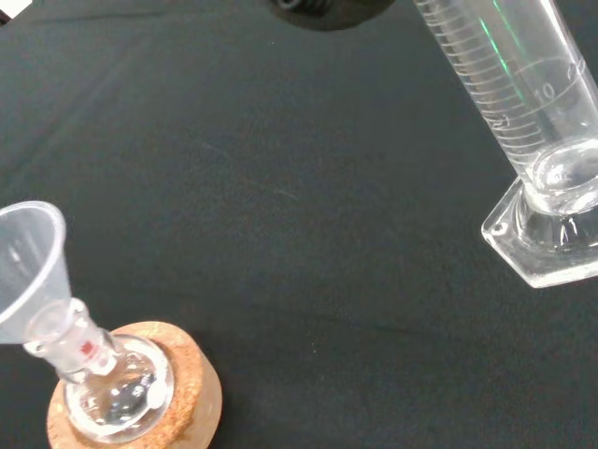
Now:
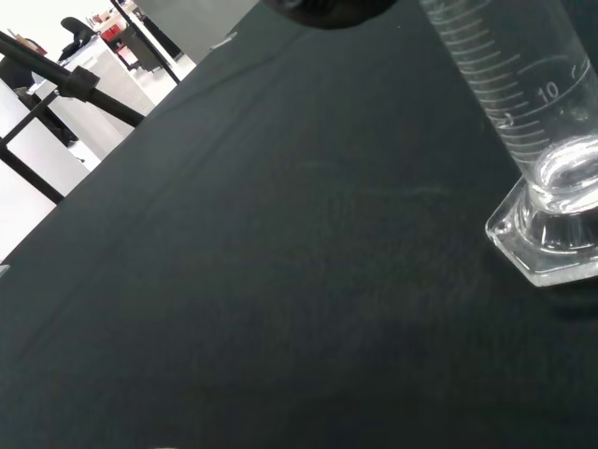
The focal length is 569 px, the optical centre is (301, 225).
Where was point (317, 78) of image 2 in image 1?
[205, 60]
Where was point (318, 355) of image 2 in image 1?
[220, 280]
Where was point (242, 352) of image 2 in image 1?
[168, 271]
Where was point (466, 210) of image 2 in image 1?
[307, 212]
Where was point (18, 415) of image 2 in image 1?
out of view
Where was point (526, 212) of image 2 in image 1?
moved
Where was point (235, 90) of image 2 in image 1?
[122, 35]
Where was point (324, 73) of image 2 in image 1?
[211, 58]
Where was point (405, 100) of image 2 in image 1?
[276, 116]
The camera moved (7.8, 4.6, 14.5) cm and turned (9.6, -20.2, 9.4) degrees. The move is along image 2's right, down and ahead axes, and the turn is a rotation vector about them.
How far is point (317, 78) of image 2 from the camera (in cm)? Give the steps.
In image 1: (205, 60)
Lens distortion: small
Corrected for the turn = (205, 60) rotated by (-9.6, 20.2, -9.4) degrees = (390, 161)
Parallax in y = 161 - 78 = 83 px
Pixels from centre = 161 - 225 = -64 px
Depth = (focal length * move down - pixels from centre * move ahead) / parallax = (569 * 4.6 - (-64) * 14.5) / 83 = (2617.4 - (-928)) / 83 = 3545.4 / 83 = 42.7 cm
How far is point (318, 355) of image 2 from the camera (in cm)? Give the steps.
In image 1: (220, 280)
Lens distortion: small
Corrected for the turn = (220, 280) rotated by (-9.6, 20.2, -9.4) degrees = (442, 377)
Parallax in x = 442 - 318 = 124 px
Pixels from centre = 442 - 301 = 141 px
Depth = (focal length * move right - pixels from centre * move ahead) / parallax = (569 * 7.8 - 141 * 14.5) / 124 = (4438.2 - 2044.5) / 124 = 2393.7 / 124 = 19.3 cm
